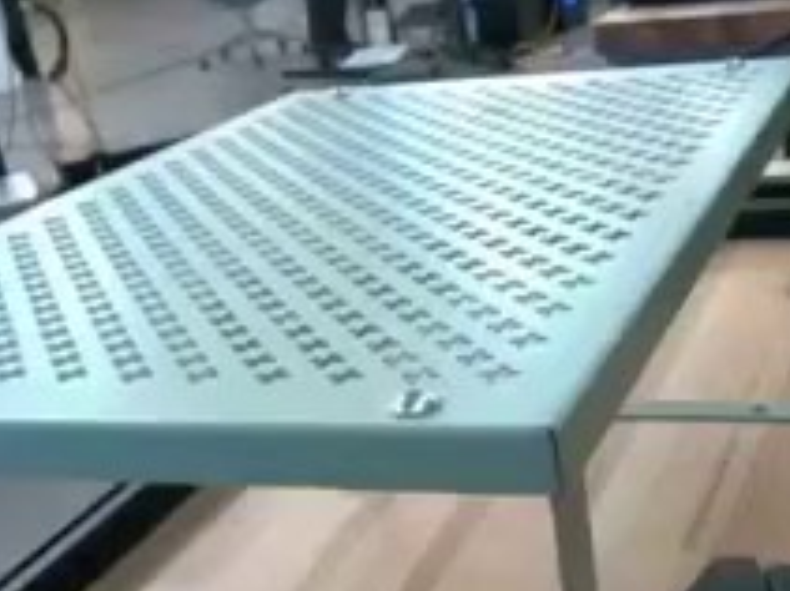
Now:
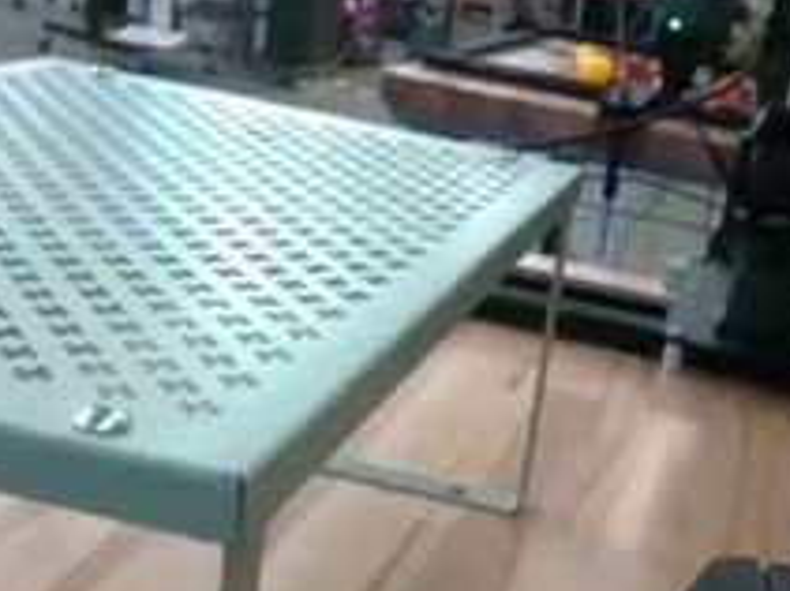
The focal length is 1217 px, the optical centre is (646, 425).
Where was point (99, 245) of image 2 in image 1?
[374, 247]
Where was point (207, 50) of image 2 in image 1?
[429, 54]
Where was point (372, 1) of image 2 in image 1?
out of view
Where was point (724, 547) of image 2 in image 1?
out of view
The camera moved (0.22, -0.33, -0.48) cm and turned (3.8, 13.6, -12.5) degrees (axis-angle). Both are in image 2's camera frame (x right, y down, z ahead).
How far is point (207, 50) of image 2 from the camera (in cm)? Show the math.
Match in image 1: (429, 54)
Lens distortion: small
Corrected for the turn = (429, 54) rotated by (-3.8, -13.6, 12.5) degrees = (206, 47)
Shift in y = 47 - 50 = -3 px, too small to triangulate
Estimated depth ≈ 383.2 cm
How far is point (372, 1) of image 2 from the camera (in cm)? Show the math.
Match in image 1: out of view, so can't triangulate
Estimated depth ≈ 365.4 cm
